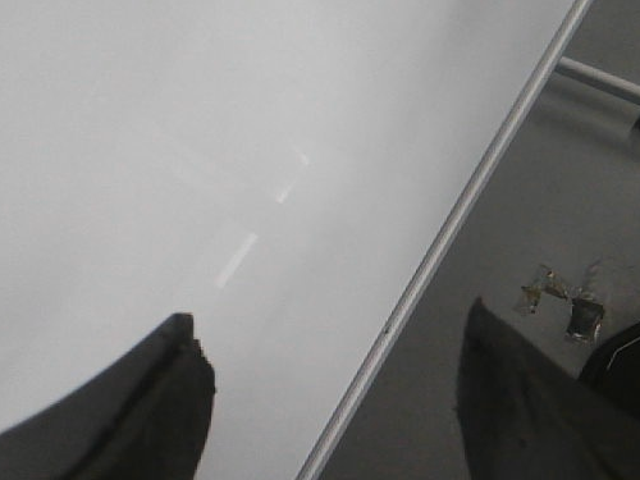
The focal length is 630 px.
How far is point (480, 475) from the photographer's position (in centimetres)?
10.7

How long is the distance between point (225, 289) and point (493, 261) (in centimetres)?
78.8

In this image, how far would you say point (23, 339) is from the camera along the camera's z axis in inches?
11.09

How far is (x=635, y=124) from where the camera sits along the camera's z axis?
3.523 feet

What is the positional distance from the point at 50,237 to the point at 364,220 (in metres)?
0.191

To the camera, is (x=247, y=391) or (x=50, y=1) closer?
(x=50, y=1)

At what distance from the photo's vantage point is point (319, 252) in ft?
1.257

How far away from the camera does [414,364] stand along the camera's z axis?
1.031 meters

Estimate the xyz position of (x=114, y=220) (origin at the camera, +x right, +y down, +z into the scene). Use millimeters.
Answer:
(-95, -9, 294)

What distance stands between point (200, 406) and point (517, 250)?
39.40 inches

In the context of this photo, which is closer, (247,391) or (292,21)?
(292,21)

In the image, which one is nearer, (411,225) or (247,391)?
(247,391)

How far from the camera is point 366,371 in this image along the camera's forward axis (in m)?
0.431

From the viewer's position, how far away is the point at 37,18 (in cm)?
25.6

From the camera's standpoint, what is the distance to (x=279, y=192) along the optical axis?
1.157ft

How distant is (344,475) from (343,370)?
0.645 meters

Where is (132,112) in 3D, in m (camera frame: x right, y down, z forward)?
(-0.086, -0.059, 0.288)
